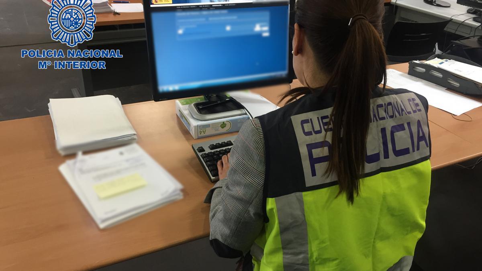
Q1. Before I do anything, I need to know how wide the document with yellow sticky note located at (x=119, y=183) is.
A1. 0.19 meters

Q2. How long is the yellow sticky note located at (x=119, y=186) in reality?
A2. 0.12 meters

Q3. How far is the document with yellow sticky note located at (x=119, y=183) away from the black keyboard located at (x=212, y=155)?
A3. 0.29 meters

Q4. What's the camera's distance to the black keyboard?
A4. 1.49 meters

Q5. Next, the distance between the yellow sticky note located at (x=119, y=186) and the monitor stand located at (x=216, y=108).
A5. 0.47 meters

